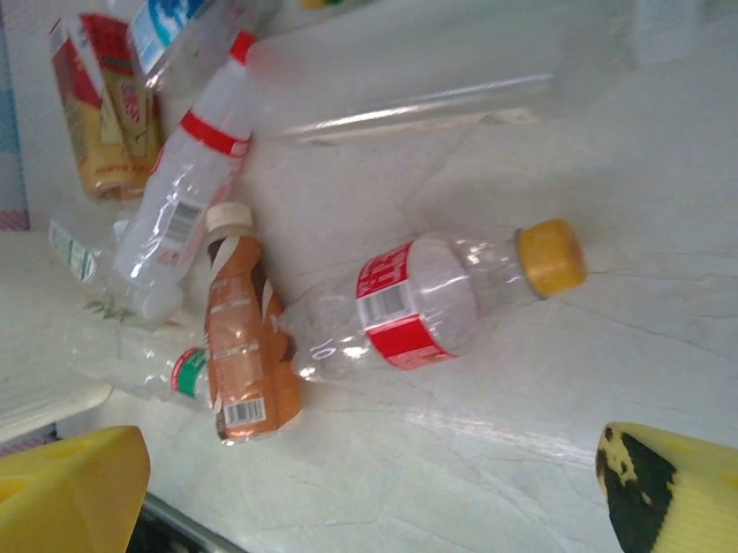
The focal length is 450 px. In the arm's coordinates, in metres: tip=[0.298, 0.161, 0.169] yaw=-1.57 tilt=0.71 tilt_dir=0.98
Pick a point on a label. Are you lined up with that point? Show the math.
Label: pixel (393, 323)
Where the gripper would land if lowered vertically: (558, 325)
Offset right in the picture ≈ -0.056 m
Offset up in the picture ≈ 0.005 m
Picture right, in the arm's axes = (cos(yaw), sin(yaw)) = (cos(-1.57), sin(-1.57)) = (0.001, -1.000)
Picture up, in the arm's axes = (-sin(yaw), cos(yaw)) = (1.000, 0.001)
Move = offset right * picture right + offset up * picture up = -0.056 * (0.001, -1.000) + 0.005 * (1.000, 0.001) = (0.005, 0.056) m
Goal = tip + move = (0.298, 0.161) + (0.005, 0.056) = (0.303, 0.217) m
Length of the move = sqrt(0.005^2 + 0.056^2) = 0.056 m
Lined up (within 0.02 m)? 0.056 >= 0.02, so no
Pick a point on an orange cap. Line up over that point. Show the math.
Orange cap: pixel (549, 248)
Where the gripper would land if lowered vertically: (558, 325)
Offset right in the picture ≈ 0.006 m
Offset up in the picture ≈ 0.039 m
Picture right, in the arm's axes = (cos(yaw), sin(yaw)) = (cos(-1.57), sin(-1.57)) = (0.001, -1.000)
Picture up, in the arm's axes = (-sin(yaw), cos(yaw)) = (1.000, 0.001)
Move = offset right * picture right + offset up * picture up = 0.006 * (0.001, -1.000) + 0.039 * (1.000, 0.001) = (0.039, -0.006) m
Goal = tip + move = (0.298, 0.161) + (0.039, -0.006) = (0.337, 0.155) m
Length of the move = sqrt(0.039^2 + (-0.006)^2) = 0.039 m
Lined up to begin with (within 0.02 m)? 0.039 >= 0.02, so no
